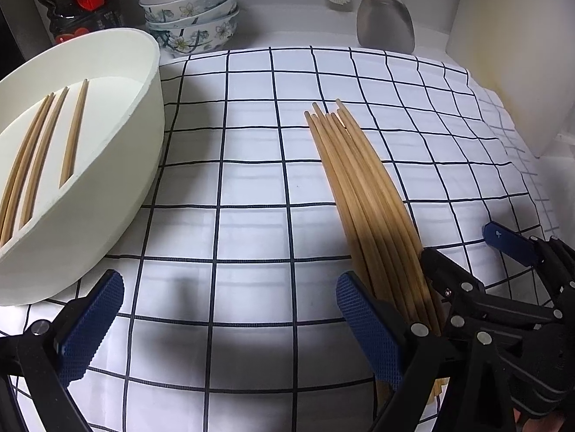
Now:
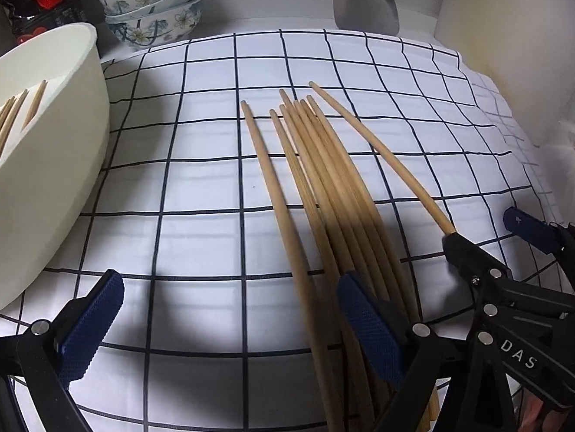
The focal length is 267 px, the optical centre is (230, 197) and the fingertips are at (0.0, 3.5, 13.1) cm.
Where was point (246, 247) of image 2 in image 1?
[293, 235]
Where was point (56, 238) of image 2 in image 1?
[122, 226]
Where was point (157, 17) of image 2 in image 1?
[200, 27]
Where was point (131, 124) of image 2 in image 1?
[180, 126]
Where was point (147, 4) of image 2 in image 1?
[191, 15]
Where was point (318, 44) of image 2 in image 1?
[344, 61]
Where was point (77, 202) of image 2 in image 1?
[142, 194]
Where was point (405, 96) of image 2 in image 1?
[419, 111]
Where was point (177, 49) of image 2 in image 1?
[218, 59]
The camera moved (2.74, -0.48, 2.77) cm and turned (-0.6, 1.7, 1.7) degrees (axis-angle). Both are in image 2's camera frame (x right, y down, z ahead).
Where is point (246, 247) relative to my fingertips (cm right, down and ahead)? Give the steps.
Match in image 1: (293, 235)
Lens distortion: small
Without the rotation = (293, 235) rotated by (0.6, -1.7, -1.7) degrees = (286, 230)
Shift in x = 286 − 246 = 40 px
Pixels from centre = 286 − 230 = 56 px
Depth = (focal length × move right − pixels from centre × move ahead) ÷ shift = (267 × 2.74 − 56 × 2.77) ÷ 40 = (731.58 − 155.12) ÷ 40 = 576.46 ÷ 40 = 14.4 cm
Right of the camera = (x − centre x) × depth ÷ focal length = (246 − 230) × 14.4 ÷ 267 = 0.9 cm
Down from the camera = (y − centre y) × depth ÷ focal length = (247 − 197) × 14.4 ÷ 267 = 2.7 cm
From the fingertips = (right, down, depth) − fingertips = (0.9, 2.7, 14.4) − (0.0, 3.5, 13.1) = (0.9, -0.8, 1.3) cm
Would closing now pinch that exact spot? maybe
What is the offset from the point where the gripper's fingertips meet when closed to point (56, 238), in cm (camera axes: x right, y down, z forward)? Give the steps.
Match in image 1: (122, 226)
Lens distortion: too large to triangulate
Estimated depth ≈ 12.7 cm
Right of the camera ≈ -9.9 cm
Down from the camera ≈ 2.3 cm
From the fingertips = (right, down, depth) − fingertips = (-9.9, 2.3, 12.7) − (0.0, 3.5, 13.1) = (-9.9, -1.2, -0.4) cm
Would closing now pinch that exact spot? no
